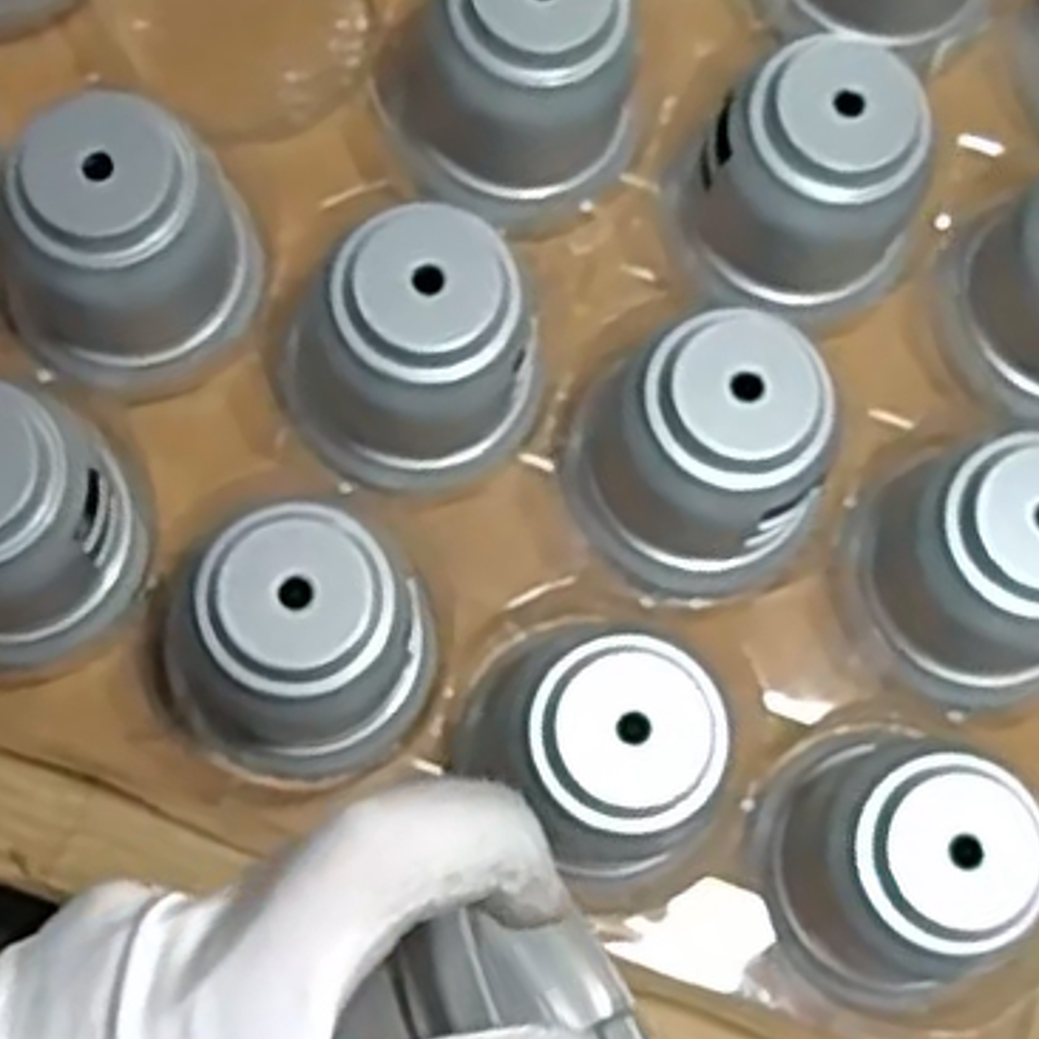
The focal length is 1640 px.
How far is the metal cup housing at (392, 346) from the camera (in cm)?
54.6
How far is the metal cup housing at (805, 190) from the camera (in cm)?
56.2
